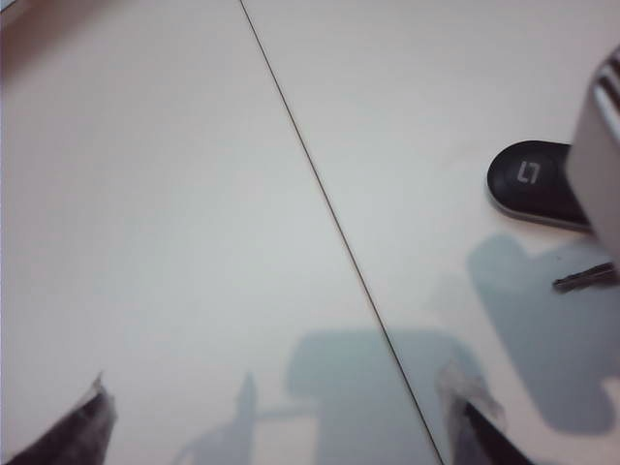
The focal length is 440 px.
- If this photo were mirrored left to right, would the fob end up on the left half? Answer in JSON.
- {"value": "yes"}
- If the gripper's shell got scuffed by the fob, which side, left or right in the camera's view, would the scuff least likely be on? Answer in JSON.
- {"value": "left"}
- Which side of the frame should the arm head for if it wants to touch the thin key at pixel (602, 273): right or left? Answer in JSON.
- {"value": "right"}
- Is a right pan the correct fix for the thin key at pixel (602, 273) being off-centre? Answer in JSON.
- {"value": "yes"}
